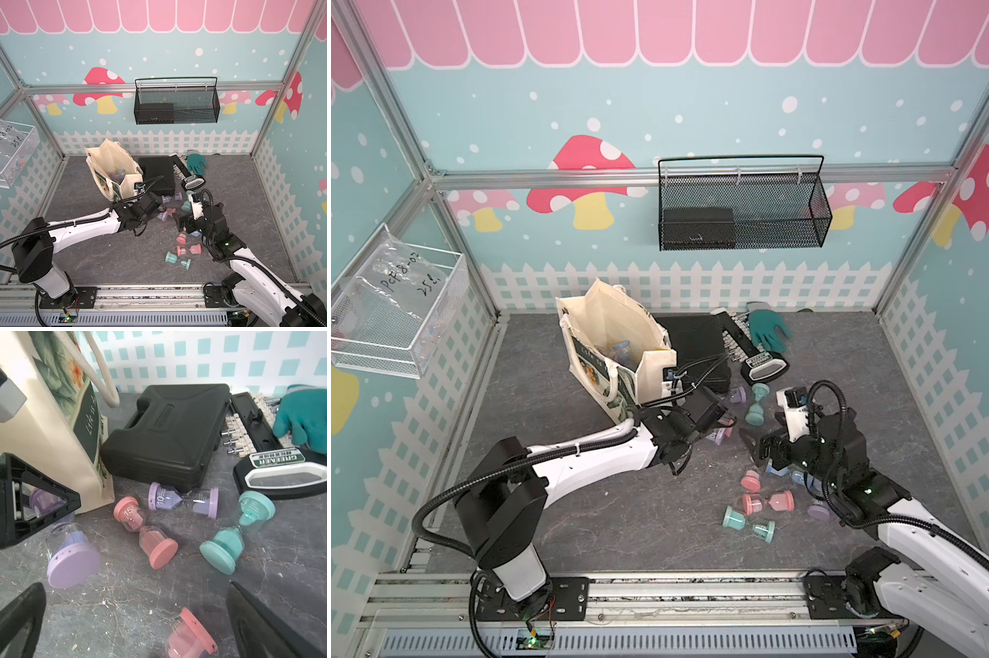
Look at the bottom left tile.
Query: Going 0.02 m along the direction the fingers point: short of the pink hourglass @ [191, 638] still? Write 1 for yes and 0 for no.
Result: 1
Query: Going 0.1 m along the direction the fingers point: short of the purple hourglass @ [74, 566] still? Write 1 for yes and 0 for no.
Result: 0
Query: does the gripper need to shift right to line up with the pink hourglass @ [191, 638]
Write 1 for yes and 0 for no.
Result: 1
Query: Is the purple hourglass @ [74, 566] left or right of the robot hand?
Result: left
